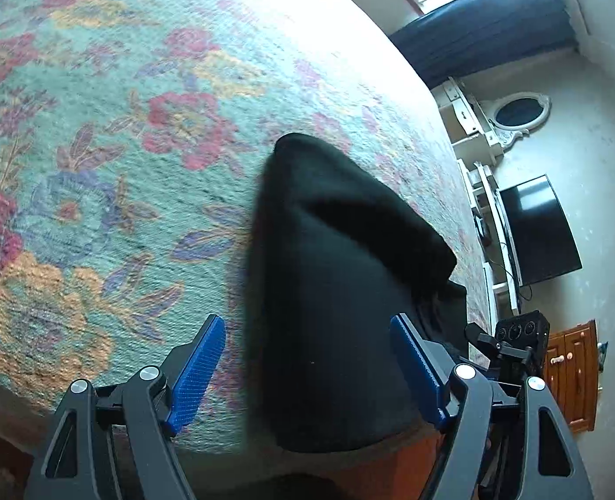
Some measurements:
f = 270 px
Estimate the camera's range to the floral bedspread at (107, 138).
Around 0.129 m.
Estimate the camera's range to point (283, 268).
Around 0.169 m.
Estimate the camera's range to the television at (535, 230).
Around 1.439 m.
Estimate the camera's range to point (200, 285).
Around 0.156 m.
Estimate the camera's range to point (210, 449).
Around 0.123 m.
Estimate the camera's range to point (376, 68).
Around 0.648 m.
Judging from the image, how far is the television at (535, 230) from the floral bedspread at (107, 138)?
Around 2.208 m.
